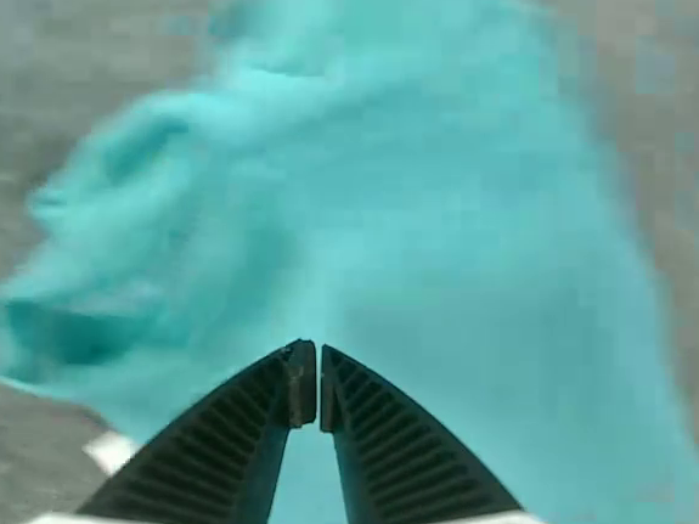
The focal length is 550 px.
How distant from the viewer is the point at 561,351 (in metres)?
0.154

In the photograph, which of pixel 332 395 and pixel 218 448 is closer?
pixel 218 448

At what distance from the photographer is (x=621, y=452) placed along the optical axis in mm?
169

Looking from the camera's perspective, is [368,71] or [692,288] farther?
[692,288]

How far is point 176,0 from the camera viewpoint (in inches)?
4.99

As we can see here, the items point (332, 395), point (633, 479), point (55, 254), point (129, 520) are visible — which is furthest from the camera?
point (633, 479)

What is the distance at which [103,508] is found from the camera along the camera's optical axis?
80 millimetres

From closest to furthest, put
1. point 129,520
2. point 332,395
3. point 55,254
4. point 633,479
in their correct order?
point 129,520 → point 332,395 → point 55,254 → point 633,479

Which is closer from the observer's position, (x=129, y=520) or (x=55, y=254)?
(x=129, y=520)

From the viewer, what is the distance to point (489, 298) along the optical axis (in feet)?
0.484

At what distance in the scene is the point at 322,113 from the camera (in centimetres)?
12.9

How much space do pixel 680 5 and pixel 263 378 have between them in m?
0.126

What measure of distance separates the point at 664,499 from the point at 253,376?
0.156 meters

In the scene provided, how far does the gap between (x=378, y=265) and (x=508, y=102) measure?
51 millimetres

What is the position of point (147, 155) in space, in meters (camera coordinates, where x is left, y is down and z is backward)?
(0.048, -0.026, -0.132)

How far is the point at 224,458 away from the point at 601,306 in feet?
0.354

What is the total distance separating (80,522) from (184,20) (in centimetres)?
10.6

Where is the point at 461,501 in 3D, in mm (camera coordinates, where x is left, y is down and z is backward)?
(-17, 37, -83)

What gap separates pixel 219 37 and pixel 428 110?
52 mm

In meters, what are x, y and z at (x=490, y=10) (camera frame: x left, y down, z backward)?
(-0.032, -0.058, -0.127)

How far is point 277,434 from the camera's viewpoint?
0.108 m

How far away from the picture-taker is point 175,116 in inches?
5.11

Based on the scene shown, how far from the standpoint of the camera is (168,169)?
0.133 m
